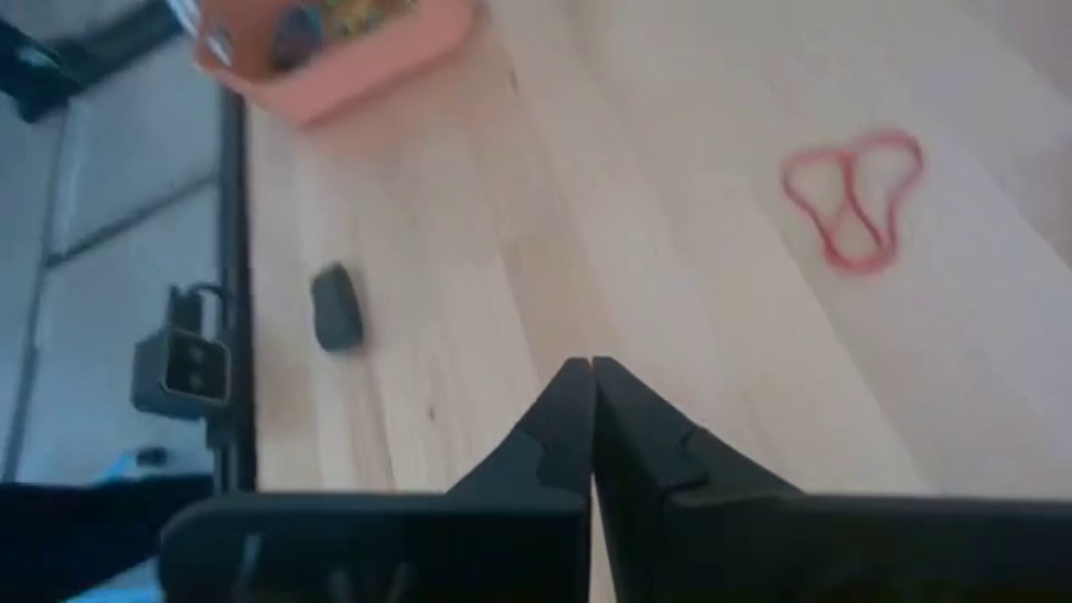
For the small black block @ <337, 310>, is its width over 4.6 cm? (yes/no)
No.

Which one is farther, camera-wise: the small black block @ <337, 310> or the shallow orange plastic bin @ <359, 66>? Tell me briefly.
Probably the shallow orange plastic bin.

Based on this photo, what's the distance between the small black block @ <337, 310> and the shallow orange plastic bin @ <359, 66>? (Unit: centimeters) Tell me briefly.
About 18.5 cm.

